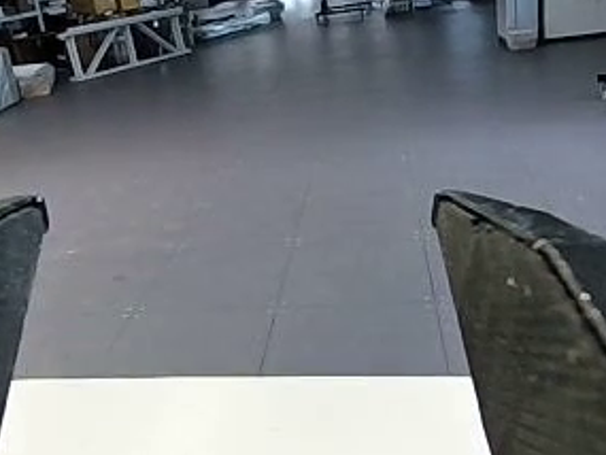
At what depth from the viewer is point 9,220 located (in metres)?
0.084

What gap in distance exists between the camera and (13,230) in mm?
85

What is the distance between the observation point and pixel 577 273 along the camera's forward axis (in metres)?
0.071

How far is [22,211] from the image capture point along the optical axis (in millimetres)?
88

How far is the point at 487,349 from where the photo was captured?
3.45 inches

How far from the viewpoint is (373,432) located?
1.553 ft

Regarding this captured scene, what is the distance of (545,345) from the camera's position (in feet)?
0.240
